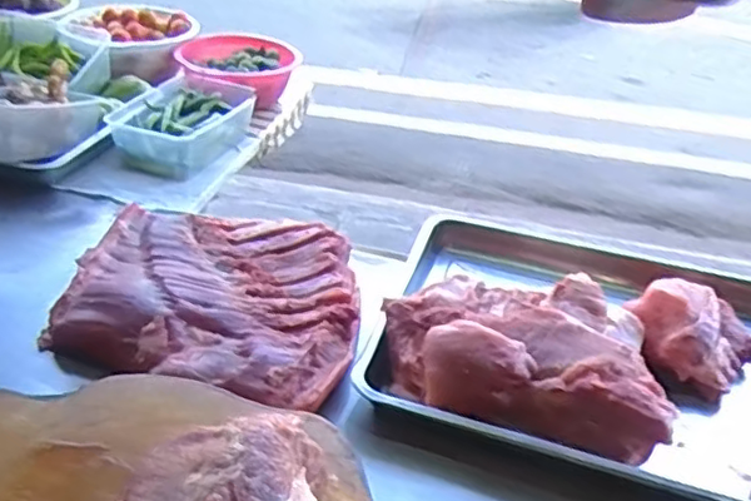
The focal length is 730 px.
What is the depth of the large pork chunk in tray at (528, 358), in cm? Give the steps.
Endpoints: (386, 324), (676, 410)
Real size ~ 32.0 cm
Size in the image = sqrt((676 - 386)**2 + (410 - 324)**2) = 302 px
Depth = focal length * real size / size in the image = 730 * 32.0 / 302 = 77.4 cm
